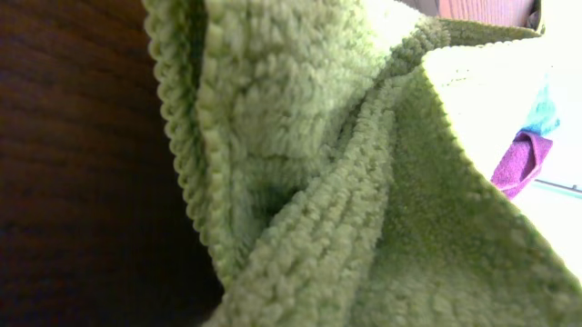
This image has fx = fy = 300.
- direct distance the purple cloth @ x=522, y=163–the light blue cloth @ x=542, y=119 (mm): 72
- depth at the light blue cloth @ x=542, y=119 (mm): 450
